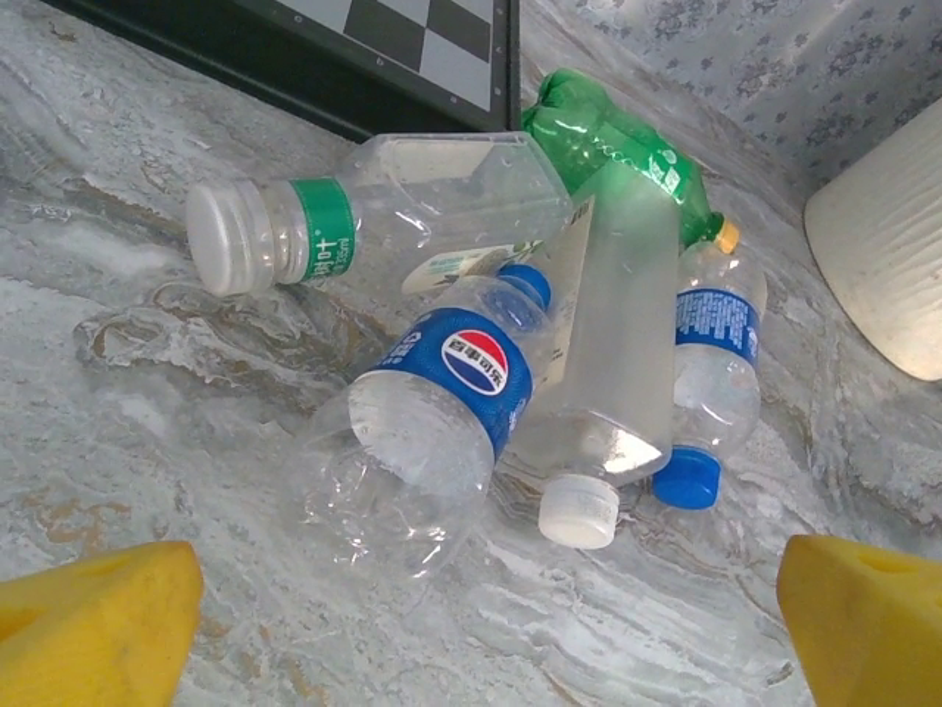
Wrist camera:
The green label located at (326, 230): lateral and vertical shift needed to align the TCP? -> Move 0.058 meters left and 0.022 meters up.
Advance the TCP 0.17 meters along its approach direction: would it remain short of the Pepsi-labelled bottle located at (443, 399)? -> No.
If the hand keeps moving straight where it points, how far until the fingertips are level with the green label located at (326, 230)? -> 0.138 meters from the fingertips.
So if I just push forward from here, do I pass within 0.01 meters of the Pepsi-labelled bottle located at (443, 399)? -> No.
